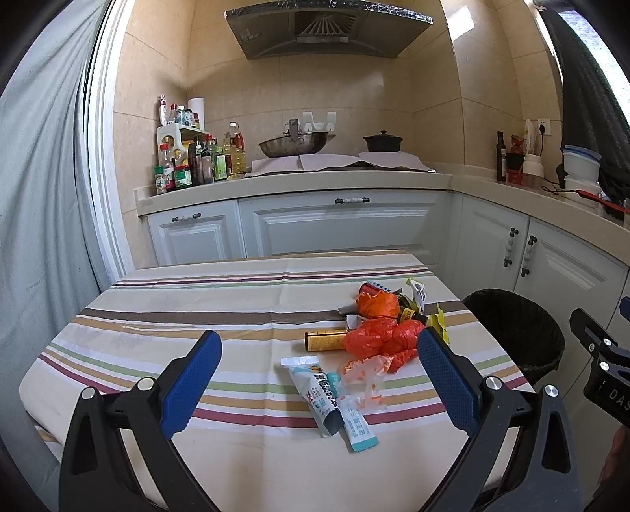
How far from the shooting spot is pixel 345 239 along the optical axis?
0.876 metres

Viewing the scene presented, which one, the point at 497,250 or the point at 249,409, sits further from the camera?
the point at 497,250

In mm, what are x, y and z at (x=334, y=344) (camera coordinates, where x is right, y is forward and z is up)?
(19, 272, -94)

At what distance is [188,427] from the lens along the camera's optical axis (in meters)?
0.171

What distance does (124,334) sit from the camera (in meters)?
0.293

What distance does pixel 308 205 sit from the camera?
81.3 cm

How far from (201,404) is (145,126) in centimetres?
107.9

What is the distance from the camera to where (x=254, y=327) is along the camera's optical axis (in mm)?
326

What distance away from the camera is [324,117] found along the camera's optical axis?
3.630ft

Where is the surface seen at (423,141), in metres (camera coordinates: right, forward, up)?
(0.597, 1.151, 0.696)

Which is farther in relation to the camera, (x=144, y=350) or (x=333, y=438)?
(x=144, y=350)

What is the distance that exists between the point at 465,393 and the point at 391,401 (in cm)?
16.8

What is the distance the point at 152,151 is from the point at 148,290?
74.4 centimetres

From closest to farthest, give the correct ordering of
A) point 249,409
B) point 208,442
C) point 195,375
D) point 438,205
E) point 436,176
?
point 195,375
point 208,442
point 249,409
point 436,176
point 438,205

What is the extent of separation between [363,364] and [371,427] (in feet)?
0.204

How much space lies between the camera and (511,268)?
1.810ft

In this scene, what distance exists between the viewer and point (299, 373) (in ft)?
0.724

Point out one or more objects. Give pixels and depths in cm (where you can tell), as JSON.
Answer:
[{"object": "white squeeze tube", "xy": [315, 390], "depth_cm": 19.3}, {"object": "grey curtain", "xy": [36, 197]}, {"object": "clear wrapper", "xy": [364, 374]}, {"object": "striped tablecloth", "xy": [165, 315], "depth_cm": 35.2}, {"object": "yellow tube", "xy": [325, 341], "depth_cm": 27.2}, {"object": "teal sachet", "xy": [356, 425], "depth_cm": 17.7}]
